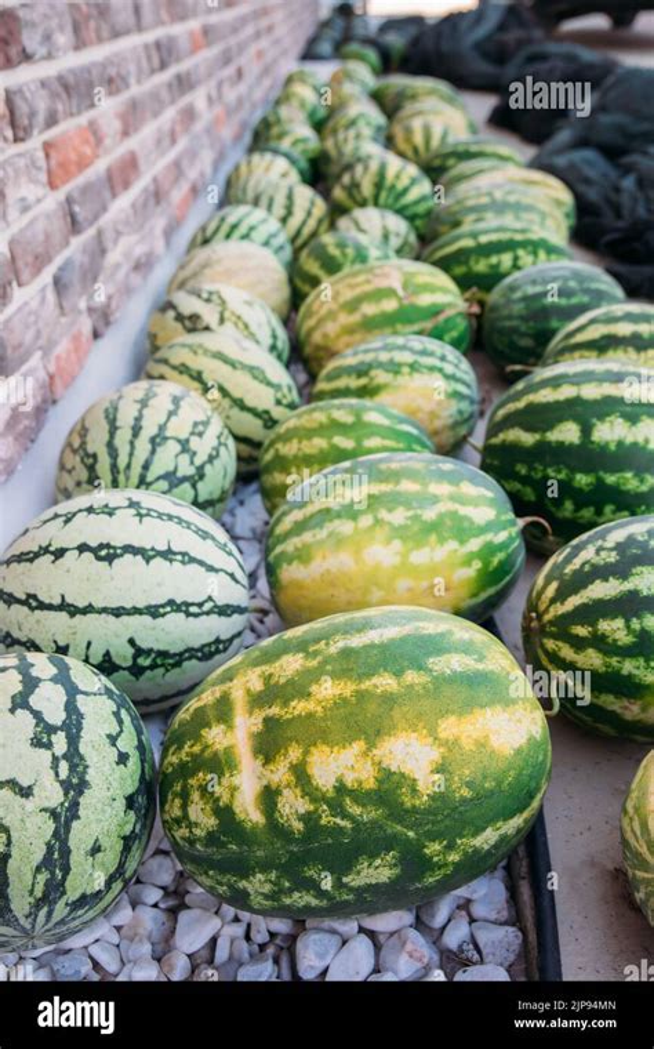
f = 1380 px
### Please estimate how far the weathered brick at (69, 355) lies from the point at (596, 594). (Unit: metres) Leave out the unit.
0.79

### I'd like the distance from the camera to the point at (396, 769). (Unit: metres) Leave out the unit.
1.17

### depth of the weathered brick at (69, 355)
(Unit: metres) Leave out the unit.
1.81

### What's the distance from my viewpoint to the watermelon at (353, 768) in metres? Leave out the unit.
1.17

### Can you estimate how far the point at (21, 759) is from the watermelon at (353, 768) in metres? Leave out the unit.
0.29

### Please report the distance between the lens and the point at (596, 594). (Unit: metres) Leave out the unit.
1.40

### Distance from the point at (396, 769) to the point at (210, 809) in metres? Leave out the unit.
0.17

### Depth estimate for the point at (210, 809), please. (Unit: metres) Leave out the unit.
1.21

